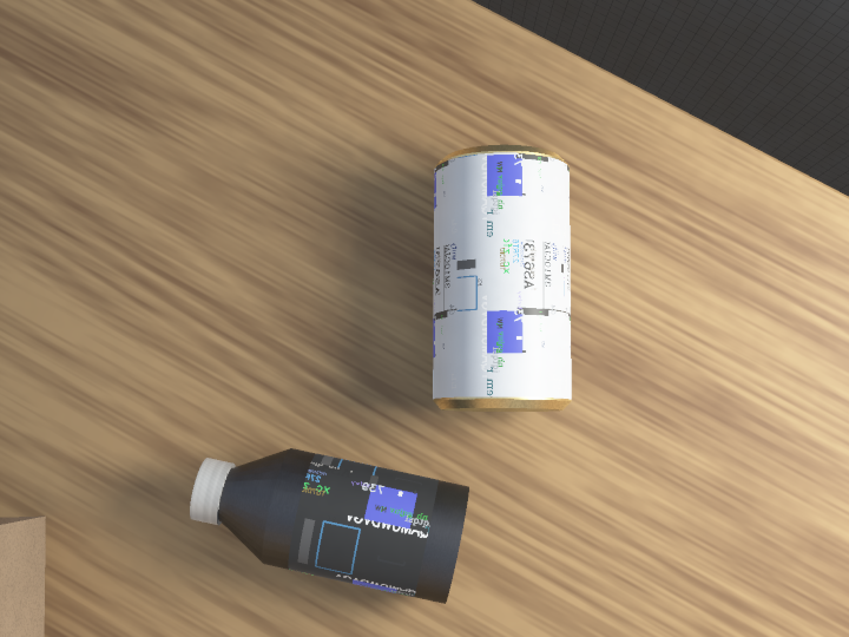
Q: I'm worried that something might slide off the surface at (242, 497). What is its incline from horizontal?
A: 31°
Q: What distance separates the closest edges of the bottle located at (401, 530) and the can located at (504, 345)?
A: 3.3 cm
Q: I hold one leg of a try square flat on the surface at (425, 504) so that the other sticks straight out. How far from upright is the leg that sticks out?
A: 37°
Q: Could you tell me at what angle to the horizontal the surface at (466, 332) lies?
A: 33°
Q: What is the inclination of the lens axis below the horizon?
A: 83°
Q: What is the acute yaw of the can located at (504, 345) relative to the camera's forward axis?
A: 4°
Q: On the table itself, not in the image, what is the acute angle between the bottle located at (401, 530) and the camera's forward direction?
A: 74°
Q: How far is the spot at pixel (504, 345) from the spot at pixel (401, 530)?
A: 9.6 cm
